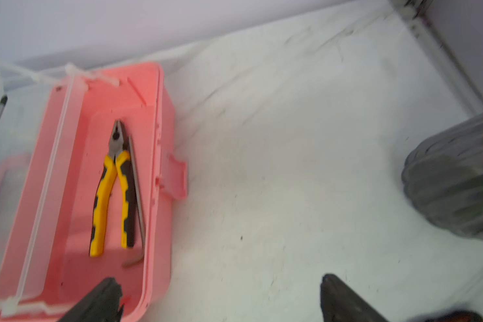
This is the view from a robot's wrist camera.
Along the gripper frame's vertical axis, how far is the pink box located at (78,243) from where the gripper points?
down by 124 millimeters
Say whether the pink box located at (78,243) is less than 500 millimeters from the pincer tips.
yep
